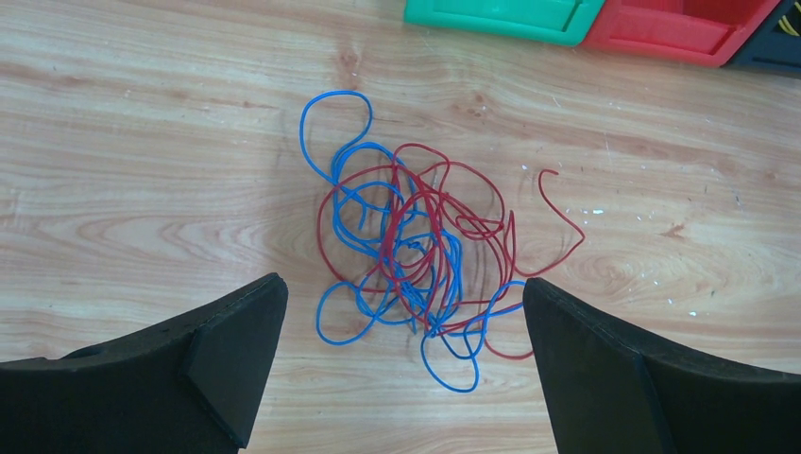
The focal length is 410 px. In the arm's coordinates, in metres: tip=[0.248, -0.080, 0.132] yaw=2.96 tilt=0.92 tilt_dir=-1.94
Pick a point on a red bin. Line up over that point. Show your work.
Red bin: pixel (685, 30)
Spot straight below the gripper: (363, 262)
Offset right in the picture ≈ 0.209 m
Offset up in the picture ≈ 0.159 m
Picture right, in the arm's axes = (cos(yaw), sin(yaw)) = (cos(2.96), sin(2.96)) = (-0.984, 0.181)
Picture up, in the arm's axes = (-sin(yaw), cos(yaw)) = (-0.181, -0.984)
Move = offset right × picture right + offset up × picture up = 0.209 × (-0.984, 0.181) + 0.159 × (-0.181, -0.984) = (-0.234, -0.119) m
Goal = tip + move = (0.248, -0.080) + (-0.234, -0.119) = (0.014, -0.199) m
Distance to move = √((-0.234)² + (-0.119)²) = 0.263 m
Lined up to begin with (within 0.02 m)? 0.263 ≥ 0.02, so no
